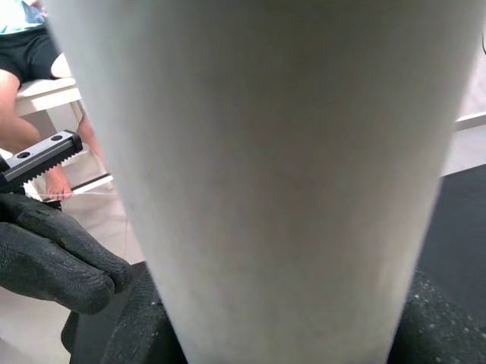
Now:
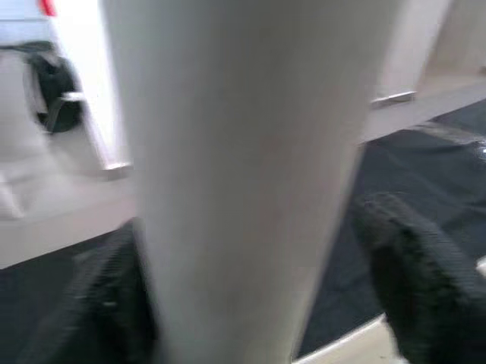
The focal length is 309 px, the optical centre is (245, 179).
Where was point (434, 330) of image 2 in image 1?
out of view
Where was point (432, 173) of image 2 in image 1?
out of view
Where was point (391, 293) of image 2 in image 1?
on the gripper
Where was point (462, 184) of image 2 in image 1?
out of view
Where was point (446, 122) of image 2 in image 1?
out of view
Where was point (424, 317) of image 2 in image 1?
out of view
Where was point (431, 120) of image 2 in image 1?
out of view
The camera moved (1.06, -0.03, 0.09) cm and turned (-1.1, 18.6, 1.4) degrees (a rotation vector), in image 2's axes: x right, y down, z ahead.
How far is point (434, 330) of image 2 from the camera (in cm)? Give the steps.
Same point in image 1: out of view, so can't triangulate
Estimated depth ≈ 6.2 cm
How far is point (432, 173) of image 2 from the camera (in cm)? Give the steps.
Same point in image 1: out of view, so can't triangulate
Estimated depth ≈ 37.9 cm
